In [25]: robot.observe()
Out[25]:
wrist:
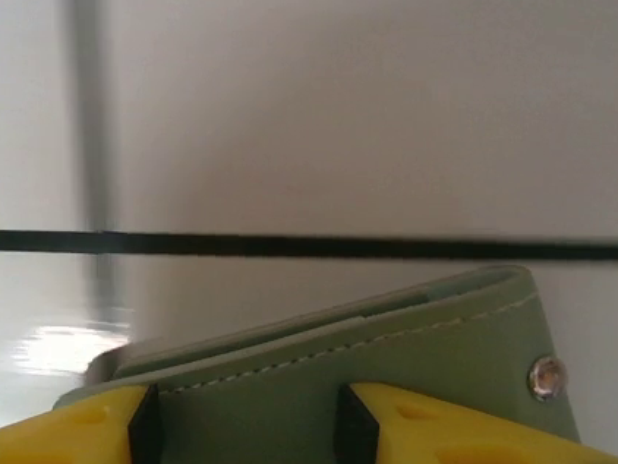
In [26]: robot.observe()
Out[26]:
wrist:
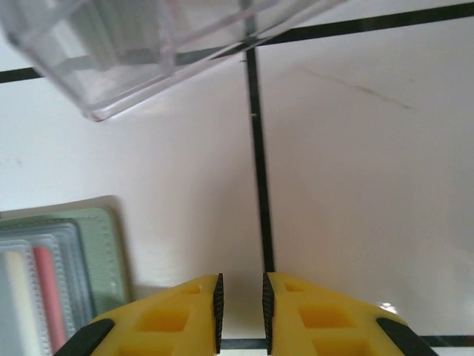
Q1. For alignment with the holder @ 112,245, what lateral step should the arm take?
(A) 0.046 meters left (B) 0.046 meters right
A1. A

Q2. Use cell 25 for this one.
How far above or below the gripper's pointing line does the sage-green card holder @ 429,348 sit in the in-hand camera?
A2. 0.014 meters up.

